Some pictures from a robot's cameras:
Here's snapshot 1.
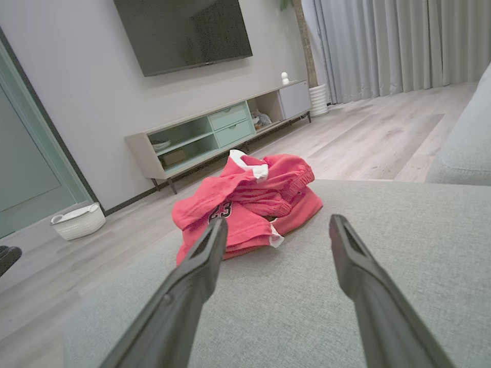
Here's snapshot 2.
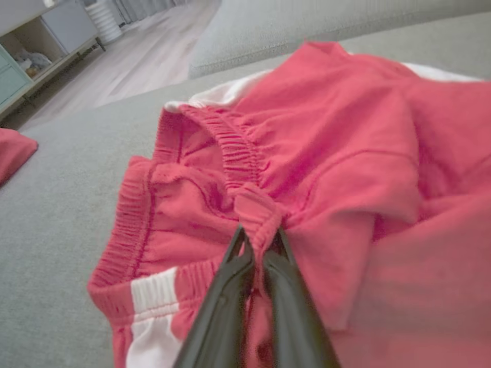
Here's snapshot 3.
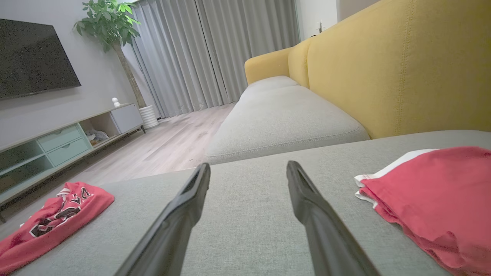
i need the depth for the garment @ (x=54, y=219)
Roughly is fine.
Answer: 0.3 metres
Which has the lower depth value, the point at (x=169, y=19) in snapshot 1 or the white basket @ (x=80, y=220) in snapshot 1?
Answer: the white basket @ (x=80, y=220) in snapshot 1
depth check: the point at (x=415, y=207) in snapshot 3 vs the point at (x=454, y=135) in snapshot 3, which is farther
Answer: the point at (x=454, y=135) in snapshot 3
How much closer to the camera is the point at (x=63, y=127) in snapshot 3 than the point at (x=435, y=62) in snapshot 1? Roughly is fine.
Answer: 1.0 metres
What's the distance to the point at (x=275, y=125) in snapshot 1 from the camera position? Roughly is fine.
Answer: 2.7 metres
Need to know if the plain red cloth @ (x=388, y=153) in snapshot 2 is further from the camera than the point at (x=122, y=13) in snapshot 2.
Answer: no
